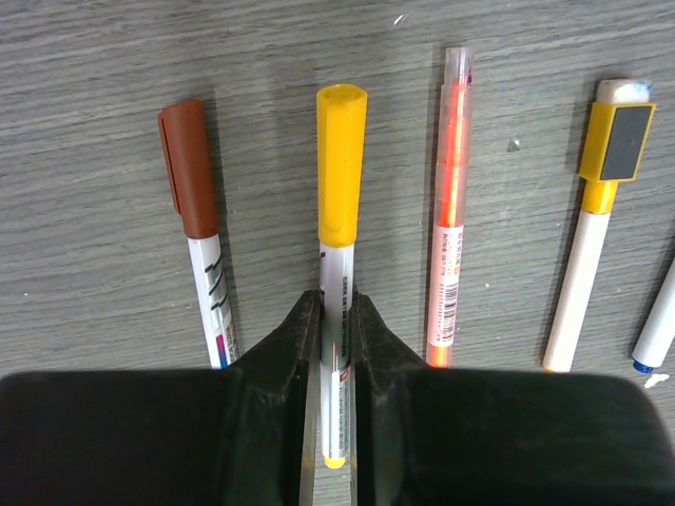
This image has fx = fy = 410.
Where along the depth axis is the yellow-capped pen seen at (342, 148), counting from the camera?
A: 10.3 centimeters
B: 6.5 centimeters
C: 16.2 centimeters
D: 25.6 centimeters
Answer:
A
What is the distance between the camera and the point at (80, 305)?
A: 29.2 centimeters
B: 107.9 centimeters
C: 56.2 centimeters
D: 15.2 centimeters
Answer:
D
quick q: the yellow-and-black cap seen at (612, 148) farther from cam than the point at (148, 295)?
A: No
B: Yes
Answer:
A
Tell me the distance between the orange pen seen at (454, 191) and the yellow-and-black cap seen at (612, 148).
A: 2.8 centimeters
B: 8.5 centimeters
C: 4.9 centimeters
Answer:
C
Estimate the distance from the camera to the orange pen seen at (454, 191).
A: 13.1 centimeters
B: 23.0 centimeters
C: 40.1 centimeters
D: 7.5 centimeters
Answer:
A
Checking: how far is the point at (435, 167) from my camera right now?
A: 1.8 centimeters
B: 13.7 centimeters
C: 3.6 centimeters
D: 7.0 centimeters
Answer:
B
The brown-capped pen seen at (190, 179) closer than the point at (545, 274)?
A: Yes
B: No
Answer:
A
